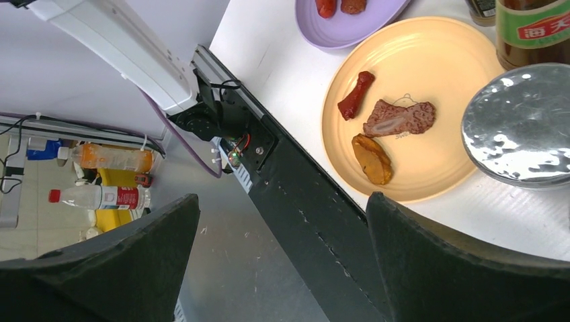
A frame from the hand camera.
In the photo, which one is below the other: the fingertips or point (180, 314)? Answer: In the photo, point (180, 314) is below the fingertips.
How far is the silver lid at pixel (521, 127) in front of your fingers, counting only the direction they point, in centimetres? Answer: 1.9 cm or so.
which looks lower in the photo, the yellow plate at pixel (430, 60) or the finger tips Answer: The finger tips are lower in the photo.
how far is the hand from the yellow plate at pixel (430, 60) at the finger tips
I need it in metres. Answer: It measures 0.258 m.
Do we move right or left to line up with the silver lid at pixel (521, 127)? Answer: My answer: right.
